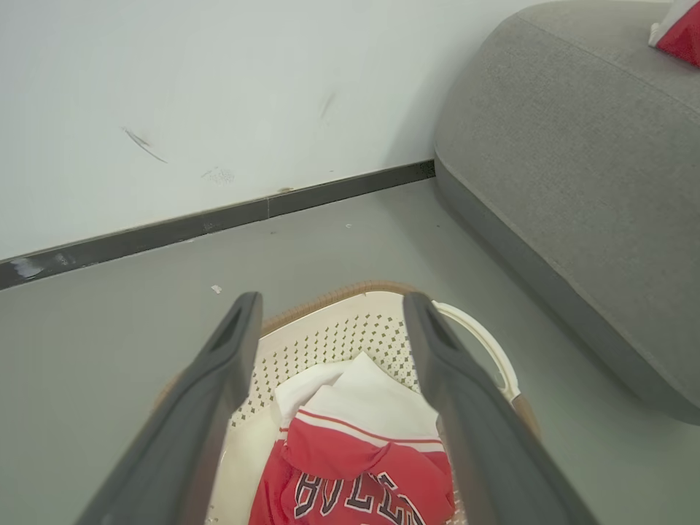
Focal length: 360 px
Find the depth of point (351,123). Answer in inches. 22.1
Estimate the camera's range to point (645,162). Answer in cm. 35.8
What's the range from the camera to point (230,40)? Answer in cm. 38.7
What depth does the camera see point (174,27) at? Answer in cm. 35.3
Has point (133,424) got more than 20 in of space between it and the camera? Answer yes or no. no
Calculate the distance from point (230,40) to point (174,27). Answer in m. 0.059
